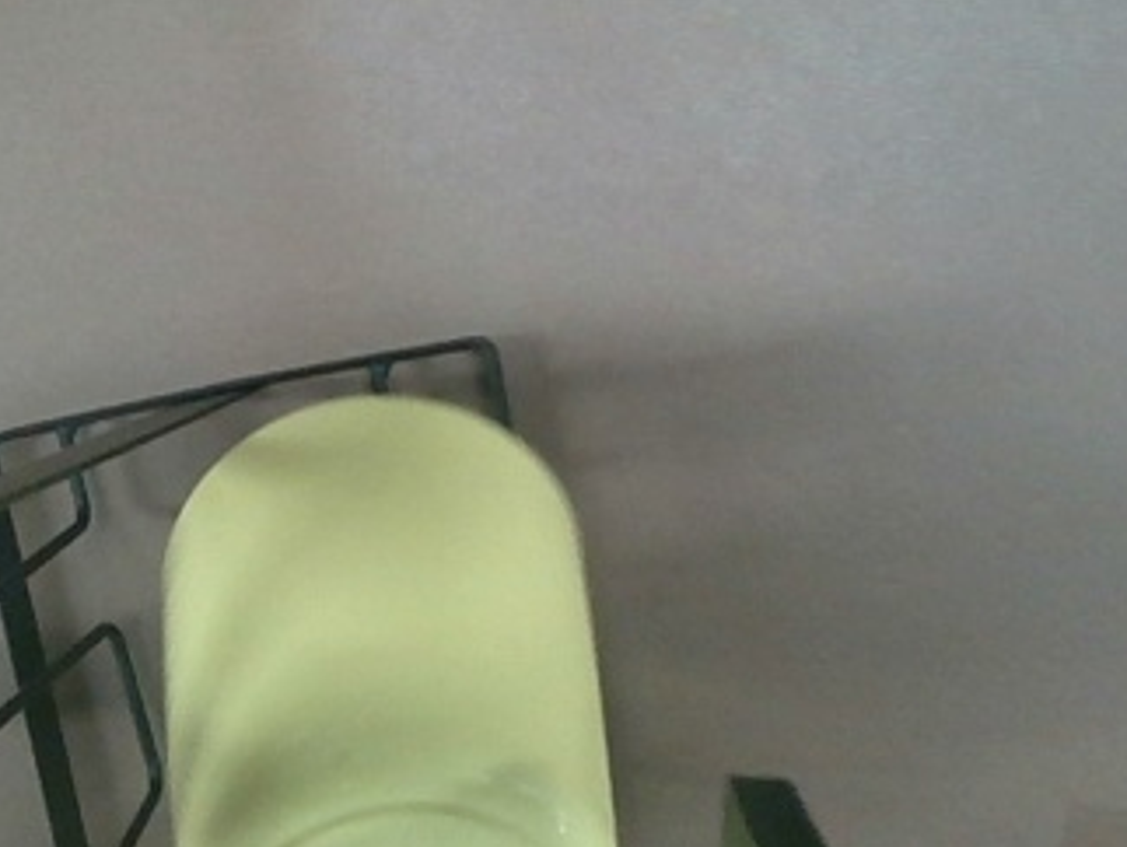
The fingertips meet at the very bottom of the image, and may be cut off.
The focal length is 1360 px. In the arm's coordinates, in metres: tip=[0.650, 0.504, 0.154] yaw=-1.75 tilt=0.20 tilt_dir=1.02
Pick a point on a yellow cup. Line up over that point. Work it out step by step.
Yellow cup: at (390, 771)
Spot straight below the gripper: (338, 802)
Error right in the picture: about 0.006 m
Error up in the picture: about 0.003 m
Picture right, in the arm's axes = (cos(yaw), sin(yaw)) = (cos(-1.75), sin(-1.75)) = (-0.178, -0.984)
Picture up, in the arm's axes = (-sin(yaw), cos(yaw)) = (0.984, -0.178)
Move = error right * picture right + error up * picture up = 0.006 * (-0.178, -0.984) + 0.003 * (0.984, -0.178) = (0.002, -0.006) m
Goal = tip + move = (0.650, 0.504) + (0.002, -0.006) = (0.652, 0.498) m
Distance to move = sqrt(0.002^2 + (-0.006)^2) = 0.006 m
Lined up to begin with (within 0.02 m)? 0.006 < 0.02, so yes
